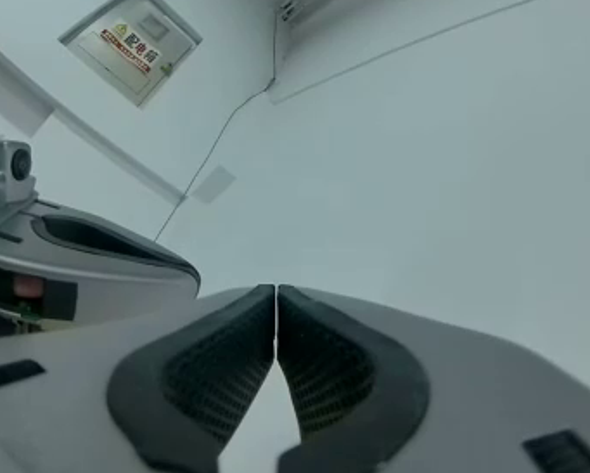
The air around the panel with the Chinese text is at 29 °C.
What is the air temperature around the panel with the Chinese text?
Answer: The air around the panel is at 29 °C.
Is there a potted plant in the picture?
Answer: No, there is no potted plant in view.
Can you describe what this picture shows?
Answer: A closed gripper with dark textured fingers is seen against a plain pale background, with a thin cable, a panel bearing a yellow warning triangle and Chinese text at the upper left, and part of another grey-and-black device at the left edge.
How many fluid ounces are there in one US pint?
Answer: One US pint contains 16 US fluid ounces.
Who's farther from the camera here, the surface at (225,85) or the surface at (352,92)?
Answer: surface at (225,85)
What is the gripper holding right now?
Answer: The gripper isn't holding anything; its two dark fingers are closed together and empty.
